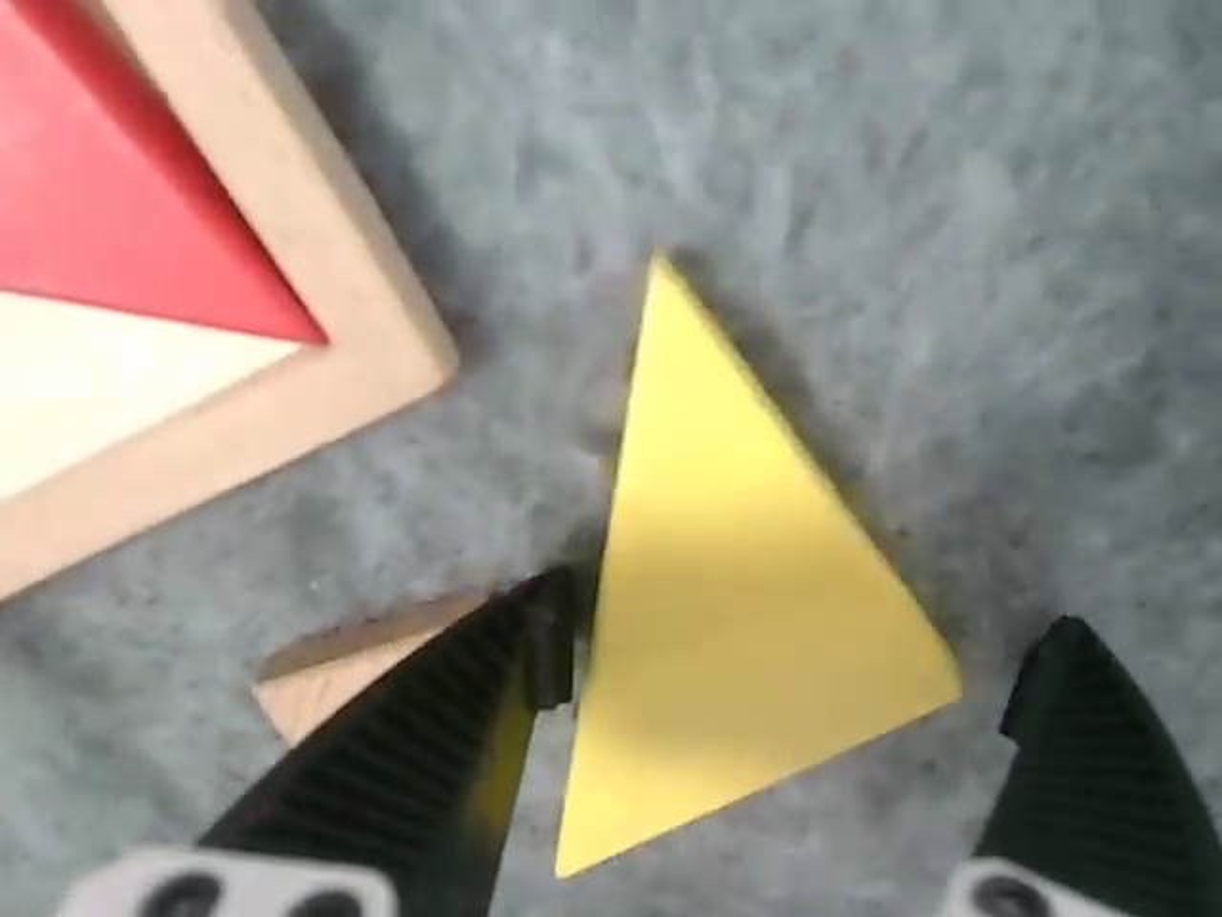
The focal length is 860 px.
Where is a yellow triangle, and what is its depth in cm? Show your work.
Pixel: (760, 640)
Edge pixels: (602, 566), (924, 618)
Size in the image = √((924 - 602)² + (618 - 566)²) = 326 px
Actual size ≈ 4.2 cm
Depth = focal length · actual size / size in the image = 860 · 4.2 / 326 = 11.1 cm
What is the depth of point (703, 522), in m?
0.102
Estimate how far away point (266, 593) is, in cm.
12.0
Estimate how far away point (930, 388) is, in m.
0.102
